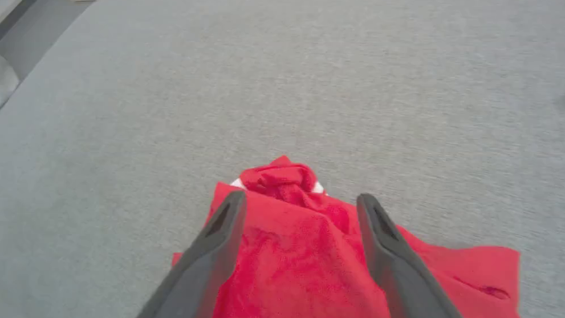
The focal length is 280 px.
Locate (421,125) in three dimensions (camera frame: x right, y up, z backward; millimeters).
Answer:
(111, 26, -222)

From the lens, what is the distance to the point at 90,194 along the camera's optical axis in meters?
0.287

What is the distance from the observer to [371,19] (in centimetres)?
29.7

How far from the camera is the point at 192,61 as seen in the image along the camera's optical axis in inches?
13.01

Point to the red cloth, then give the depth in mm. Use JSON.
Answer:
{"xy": [296, 265], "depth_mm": 173}

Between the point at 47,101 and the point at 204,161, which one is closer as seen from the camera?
the point at 204,161

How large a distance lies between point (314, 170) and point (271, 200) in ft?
0.202

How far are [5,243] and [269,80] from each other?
1.126 ft

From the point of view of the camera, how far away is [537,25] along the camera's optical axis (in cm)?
24.8

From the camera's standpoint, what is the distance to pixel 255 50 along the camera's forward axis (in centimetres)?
31.4

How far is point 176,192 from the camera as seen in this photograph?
256mm

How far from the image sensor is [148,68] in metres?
0.347

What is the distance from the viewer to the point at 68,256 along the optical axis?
0.888 ft

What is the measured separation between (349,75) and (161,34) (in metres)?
0.263

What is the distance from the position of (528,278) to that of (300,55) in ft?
0.849

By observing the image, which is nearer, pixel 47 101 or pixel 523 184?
pixel 523 184

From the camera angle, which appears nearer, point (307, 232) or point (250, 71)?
point (307, 232)

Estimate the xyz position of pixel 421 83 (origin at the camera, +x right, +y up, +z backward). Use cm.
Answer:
(12.0, 6.5, -24.1)
